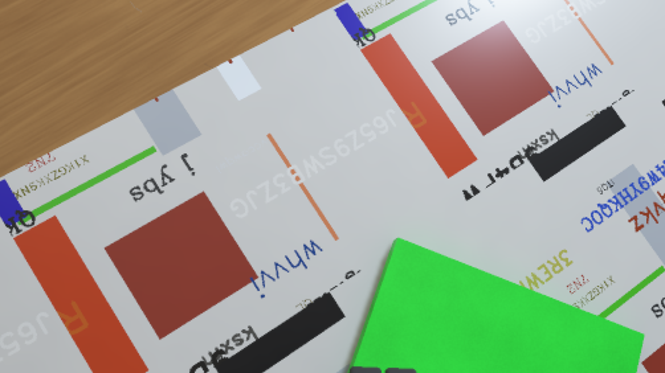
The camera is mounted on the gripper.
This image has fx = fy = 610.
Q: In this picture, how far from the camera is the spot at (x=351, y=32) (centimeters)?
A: 26.5 centimeters
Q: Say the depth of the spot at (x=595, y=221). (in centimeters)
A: 25.8 centimeters
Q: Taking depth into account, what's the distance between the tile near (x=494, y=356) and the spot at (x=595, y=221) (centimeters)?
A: 7.8 centimeters
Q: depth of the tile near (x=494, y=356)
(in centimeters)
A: 22.9 centimeters
